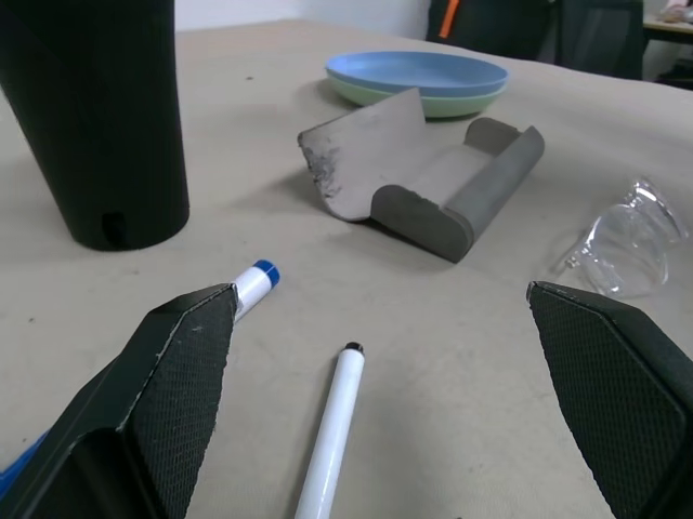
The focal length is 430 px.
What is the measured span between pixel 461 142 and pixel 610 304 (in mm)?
295

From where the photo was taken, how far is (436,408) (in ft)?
0.482

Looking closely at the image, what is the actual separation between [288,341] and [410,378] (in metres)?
0.049

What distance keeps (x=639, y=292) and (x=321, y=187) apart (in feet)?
0.562

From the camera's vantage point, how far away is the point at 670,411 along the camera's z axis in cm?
5.9

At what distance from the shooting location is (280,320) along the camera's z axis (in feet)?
0.580

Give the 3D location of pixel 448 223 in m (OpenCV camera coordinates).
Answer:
(0.049, -0.019, 0.206)

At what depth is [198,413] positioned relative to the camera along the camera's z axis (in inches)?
3.05

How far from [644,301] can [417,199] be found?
0.118 metres

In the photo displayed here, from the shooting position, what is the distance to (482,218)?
8.47 inches

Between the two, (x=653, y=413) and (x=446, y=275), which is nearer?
(x=653, y=413)

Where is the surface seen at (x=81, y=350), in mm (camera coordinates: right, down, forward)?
(-99, 33, 157)

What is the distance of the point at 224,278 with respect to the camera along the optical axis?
195 mm

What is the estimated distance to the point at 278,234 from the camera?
0.228 metres

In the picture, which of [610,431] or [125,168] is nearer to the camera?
[610,431]

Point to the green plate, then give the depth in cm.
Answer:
[455,105], 37.4 cm

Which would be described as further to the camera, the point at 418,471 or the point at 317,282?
the point at 317,282

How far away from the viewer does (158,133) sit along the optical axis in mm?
189
